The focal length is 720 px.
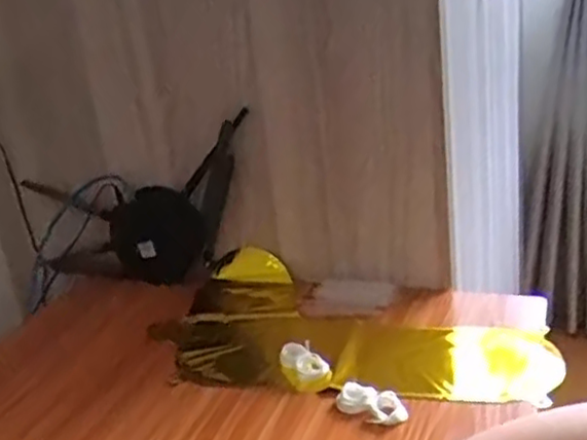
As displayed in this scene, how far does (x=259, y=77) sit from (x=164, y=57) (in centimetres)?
11.3

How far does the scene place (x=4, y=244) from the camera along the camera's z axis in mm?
950

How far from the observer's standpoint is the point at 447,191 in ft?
2.628

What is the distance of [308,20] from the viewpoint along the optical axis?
0.716 metres

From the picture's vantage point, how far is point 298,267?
2.803 feet

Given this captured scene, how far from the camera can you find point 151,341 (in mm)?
750

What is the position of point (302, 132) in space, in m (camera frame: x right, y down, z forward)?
(0.010, -0.095, 0.779)

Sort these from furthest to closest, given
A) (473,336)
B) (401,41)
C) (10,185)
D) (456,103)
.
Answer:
1. (456,103)
2. (10,185)
3. (473,336)
4. (401,41)

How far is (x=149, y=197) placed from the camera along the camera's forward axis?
0.848 m

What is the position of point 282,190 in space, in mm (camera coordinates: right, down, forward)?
(-13, -33, 817)

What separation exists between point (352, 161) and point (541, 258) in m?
1.492

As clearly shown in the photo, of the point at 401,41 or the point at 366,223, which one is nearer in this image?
the point at 401,41

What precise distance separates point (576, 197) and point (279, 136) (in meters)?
1.282

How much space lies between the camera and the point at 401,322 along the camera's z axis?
2.396 feet

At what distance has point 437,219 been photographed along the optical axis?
831mm

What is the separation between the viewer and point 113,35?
799mm

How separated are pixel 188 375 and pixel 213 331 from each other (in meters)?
0.099

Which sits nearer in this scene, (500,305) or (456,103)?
(500,305)

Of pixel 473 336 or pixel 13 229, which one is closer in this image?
pixel 473 336

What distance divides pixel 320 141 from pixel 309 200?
0.075 m

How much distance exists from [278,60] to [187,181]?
17.9 centimetres

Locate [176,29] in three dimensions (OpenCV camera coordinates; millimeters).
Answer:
(-125, -204, 775)

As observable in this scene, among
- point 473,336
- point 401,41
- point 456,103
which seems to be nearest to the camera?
point 401,41
